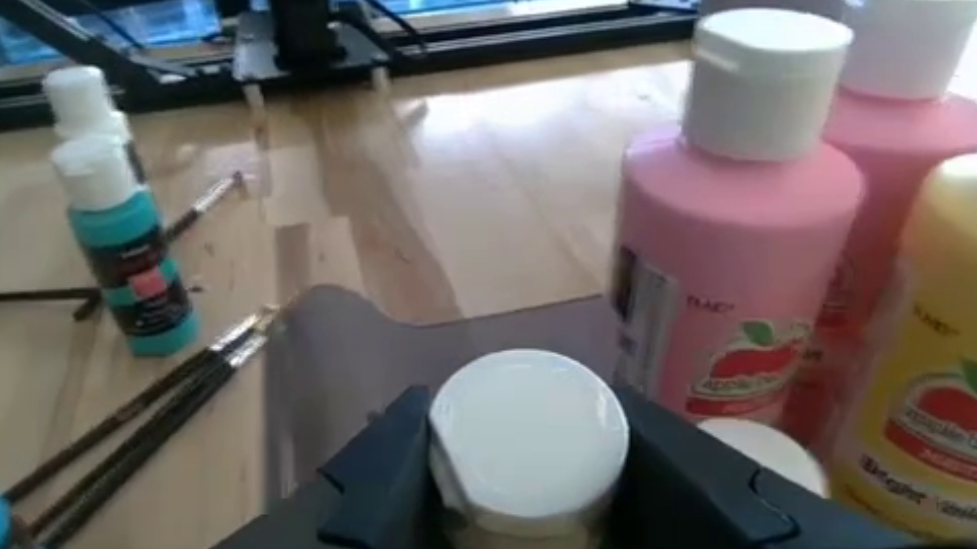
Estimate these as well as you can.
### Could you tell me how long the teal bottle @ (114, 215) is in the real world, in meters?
0.103 m.

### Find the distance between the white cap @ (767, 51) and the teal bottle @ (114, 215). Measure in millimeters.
247 mm.

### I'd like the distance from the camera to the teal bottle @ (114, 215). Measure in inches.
10.4 in.

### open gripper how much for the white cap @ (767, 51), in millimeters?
25 mm.

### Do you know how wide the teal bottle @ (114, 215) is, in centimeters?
3.2 cm.

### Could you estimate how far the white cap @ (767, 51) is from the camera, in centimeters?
11.4 cm.

